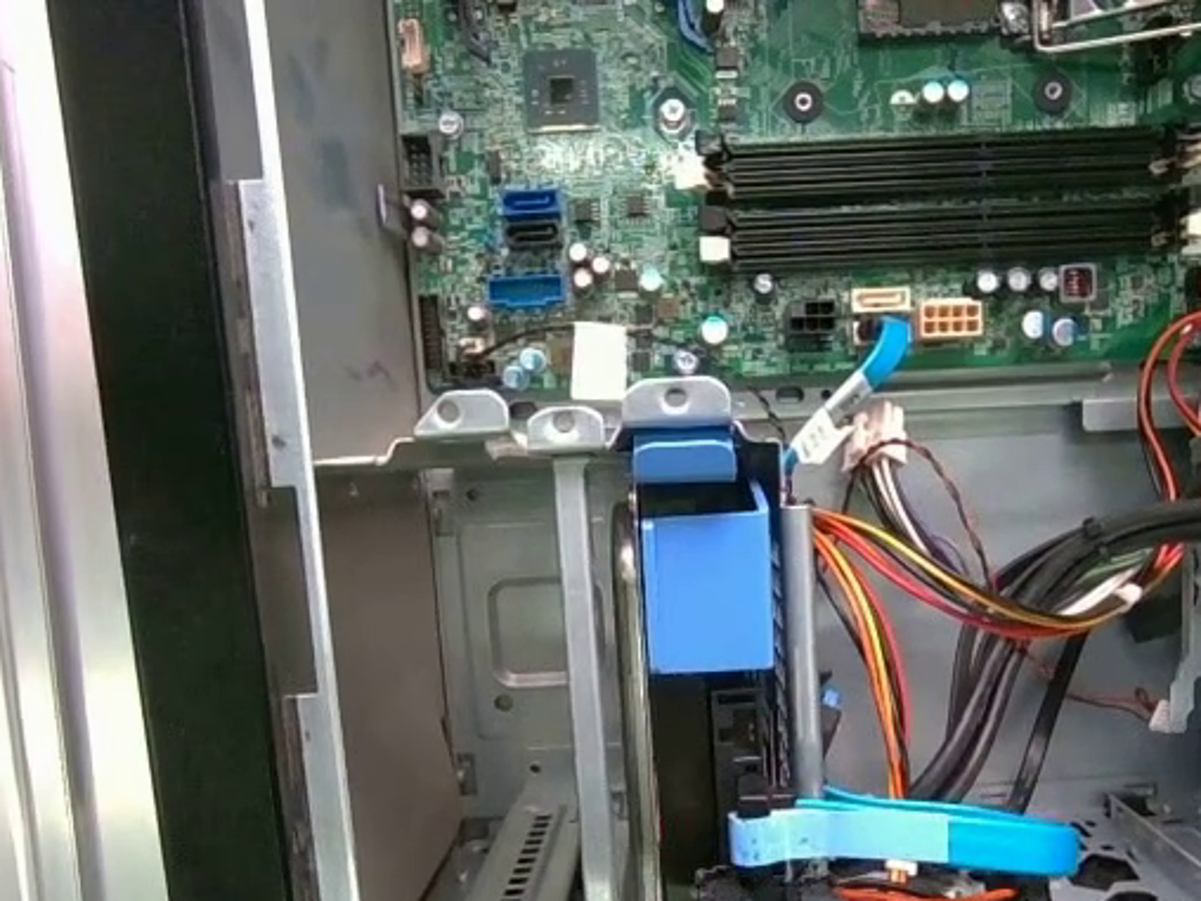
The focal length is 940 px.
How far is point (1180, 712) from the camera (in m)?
0.271
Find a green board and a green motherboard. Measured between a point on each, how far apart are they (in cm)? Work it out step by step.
Green board: pixel (620, 166), depth ≈ 29.0 cm
Green motherboard: pixel (589, 105), depth ≈ 28.8 cm
Offset across the image ≈ 2.1 cm
Depth offset = 29.0 - 28.8 = 0.2 cm
Straight-line distance = √(offset across the image² + depth offset²) = √(2.1² + 0.2²) = 2.1 cm
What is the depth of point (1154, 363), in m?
0.285
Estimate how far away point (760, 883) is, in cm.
16.4
